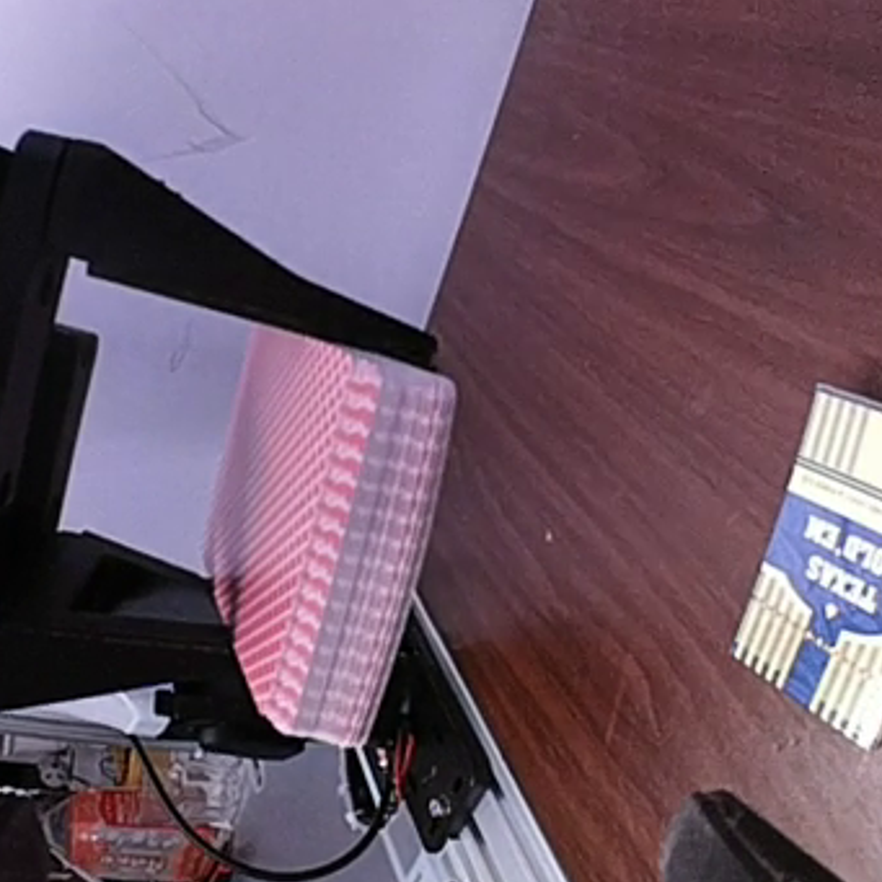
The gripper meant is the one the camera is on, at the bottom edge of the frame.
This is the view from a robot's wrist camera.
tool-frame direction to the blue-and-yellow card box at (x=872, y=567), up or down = down
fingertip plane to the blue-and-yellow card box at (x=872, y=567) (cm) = 10.9
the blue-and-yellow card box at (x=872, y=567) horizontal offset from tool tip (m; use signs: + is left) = -0.145
